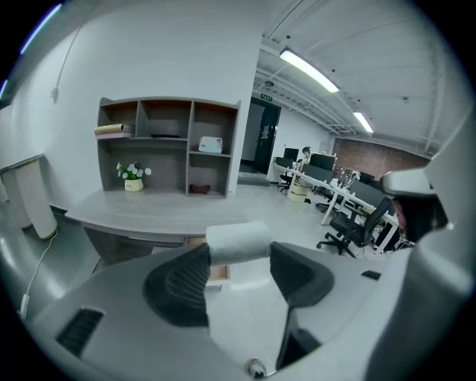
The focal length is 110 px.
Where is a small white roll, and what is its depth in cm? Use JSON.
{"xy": [238, 242], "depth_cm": 8.6}
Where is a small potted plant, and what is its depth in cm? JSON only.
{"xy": [134, 178], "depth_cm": 55.1}
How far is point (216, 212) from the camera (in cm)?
56.4
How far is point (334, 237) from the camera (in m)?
1.327
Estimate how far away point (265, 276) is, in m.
0.882
